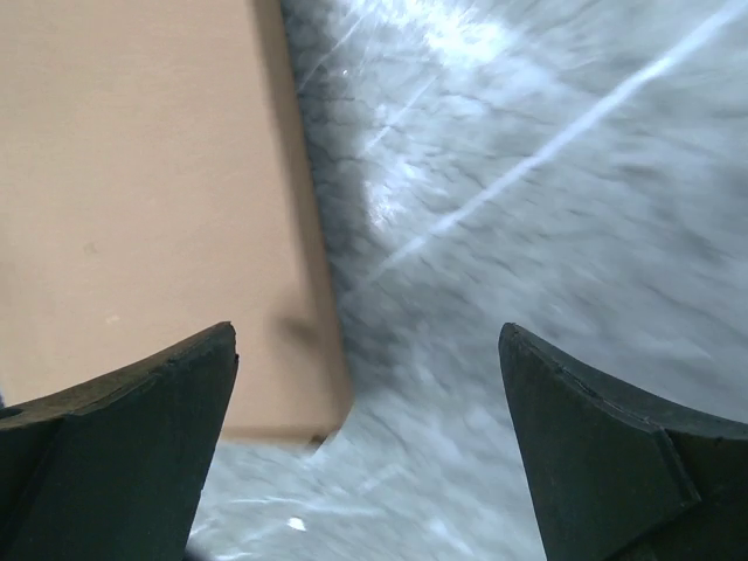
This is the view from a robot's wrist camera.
Operator: Is the box at (x=159, y=219) sitting left or right of the fingertips?
(a) right (b) left
Robot: (b) left
Operator: Would the box at (x=159, y=219) remain out ahead of the end effector after it moves 0.07 m forward?
(a) Yes (b) No
Robot: (b) No
